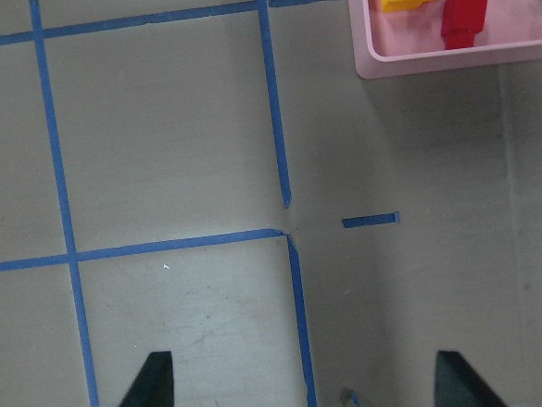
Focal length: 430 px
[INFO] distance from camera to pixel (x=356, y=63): 44.6 cm
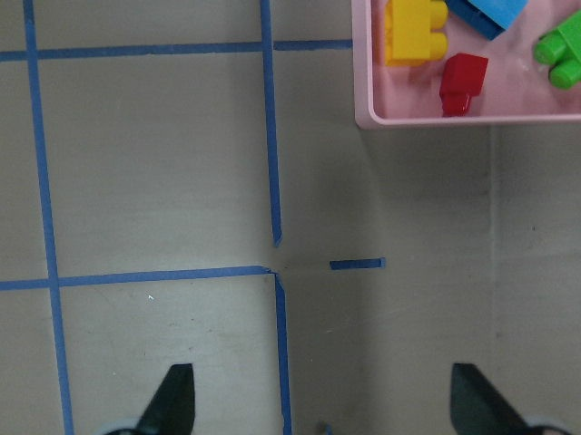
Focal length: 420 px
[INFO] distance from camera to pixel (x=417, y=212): 46.2 cm
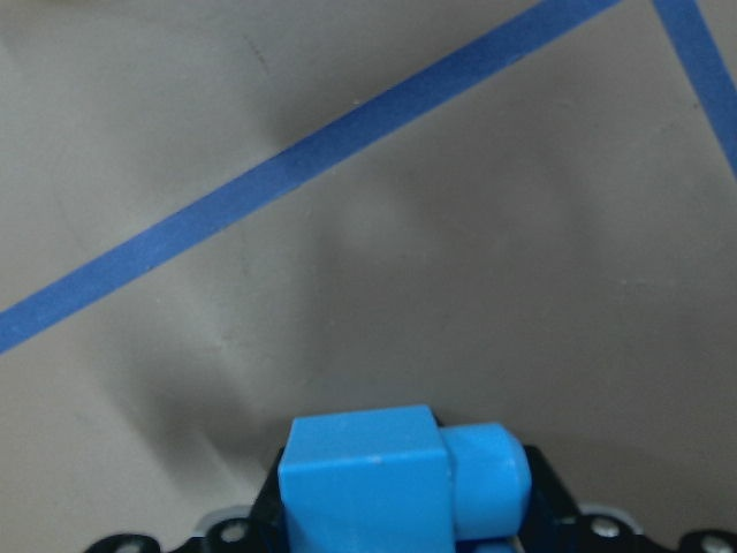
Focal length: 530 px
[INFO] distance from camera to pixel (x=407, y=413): 13.9 cm
